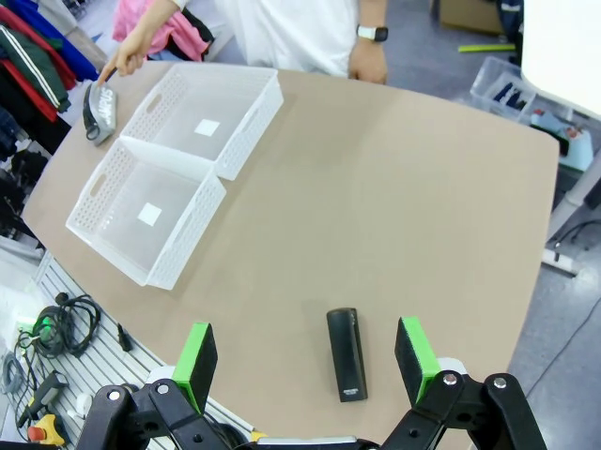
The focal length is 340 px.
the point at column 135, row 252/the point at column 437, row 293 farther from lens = the point at column 135, row 252
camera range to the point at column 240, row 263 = 51.3cm
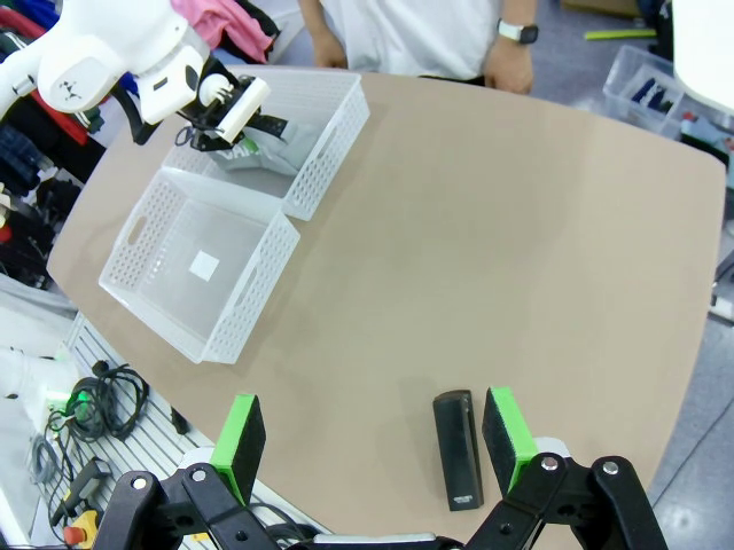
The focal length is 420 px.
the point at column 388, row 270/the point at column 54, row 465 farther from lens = the point at column 54, row 465
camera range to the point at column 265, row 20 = 214.7cm
